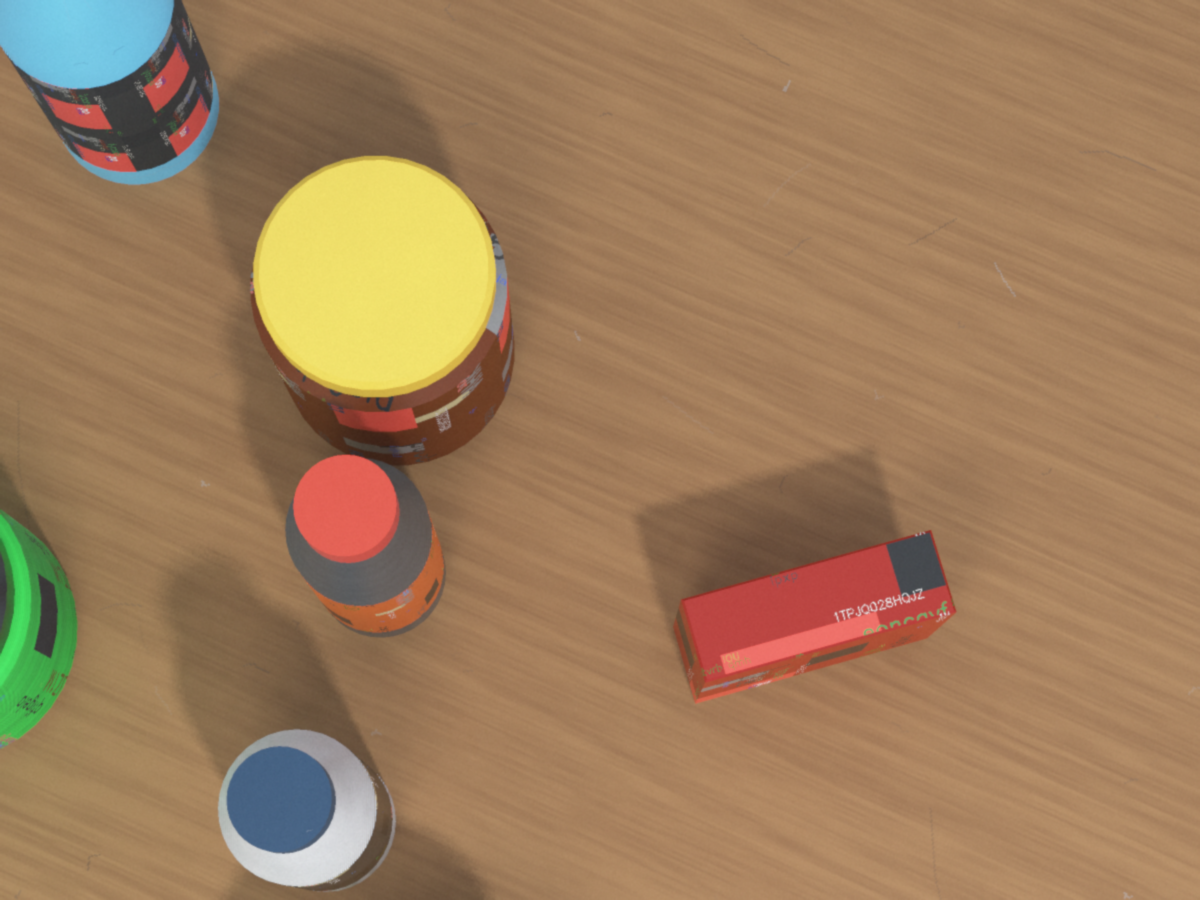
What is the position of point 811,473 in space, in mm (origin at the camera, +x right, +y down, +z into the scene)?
(74, 8, 879)

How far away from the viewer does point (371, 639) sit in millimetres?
867

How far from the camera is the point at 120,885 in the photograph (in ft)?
2.790

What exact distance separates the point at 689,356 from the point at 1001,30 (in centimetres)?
16.6

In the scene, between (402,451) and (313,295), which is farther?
(402,451)

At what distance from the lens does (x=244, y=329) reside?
888 millimetres

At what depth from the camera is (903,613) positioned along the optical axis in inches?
31.41

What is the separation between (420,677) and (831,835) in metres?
0.150

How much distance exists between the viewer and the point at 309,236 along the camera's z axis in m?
0.775

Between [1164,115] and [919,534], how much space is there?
0.205 meters

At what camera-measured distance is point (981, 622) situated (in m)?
0.870

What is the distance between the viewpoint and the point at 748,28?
0.910 meters

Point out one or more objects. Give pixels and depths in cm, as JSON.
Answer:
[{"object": "box", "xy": [812, 616], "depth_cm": 79.7}]

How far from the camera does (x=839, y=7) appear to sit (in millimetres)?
912

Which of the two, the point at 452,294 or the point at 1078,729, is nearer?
the point at 452,294

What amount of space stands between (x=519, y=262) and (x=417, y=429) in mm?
101

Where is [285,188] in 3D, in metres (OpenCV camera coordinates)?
(-0.112, -0.093, 0.898)
